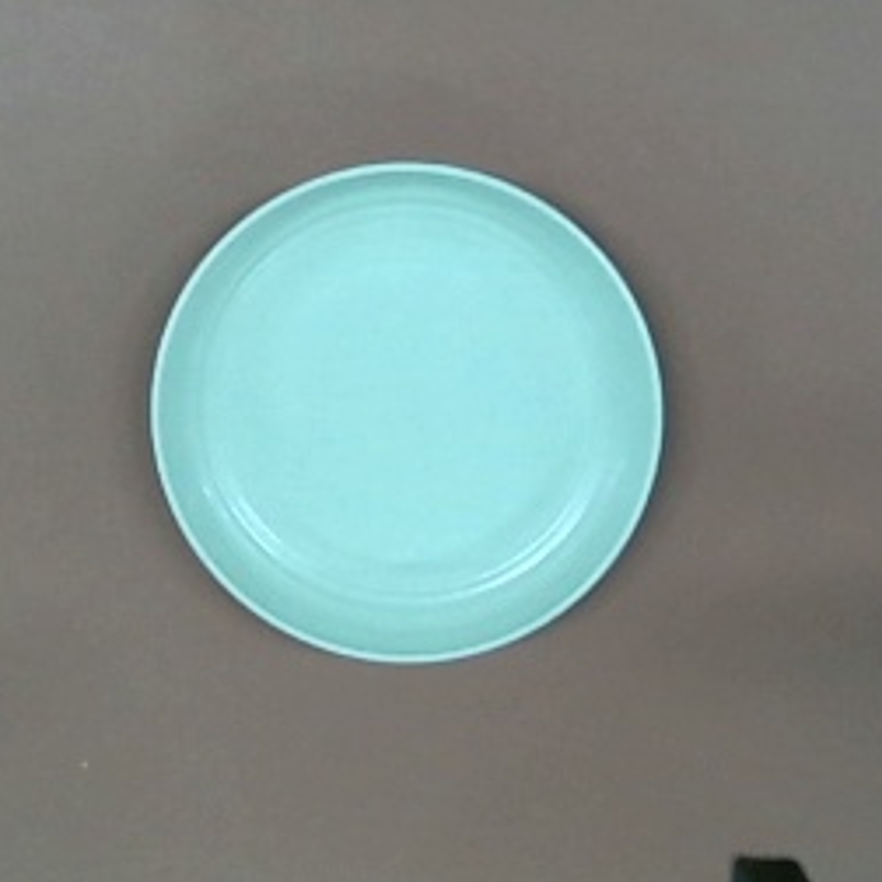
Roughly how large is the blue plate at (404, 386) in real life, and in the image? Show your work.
Physical span ~ 19.8 cm
Edge pixels: (152, 413), (659, 413)
Span in pixels = 659 - 152 = 507 px
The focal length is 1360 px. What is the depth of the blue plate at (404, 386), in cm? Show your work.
Depth = focal length * physical span / span in pixels = 1360 * 19.8 / 507 = 53.1 cm
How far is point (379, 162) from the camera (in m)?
0.533
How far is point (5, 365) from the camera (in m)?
0.553
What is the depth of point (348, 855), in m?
0.590
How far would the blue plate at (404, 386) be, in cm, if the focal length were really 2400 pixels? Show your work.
Depth = focal length * physical span / span in pixels = 2400 * 19.8 / 507 = 93.7 cm
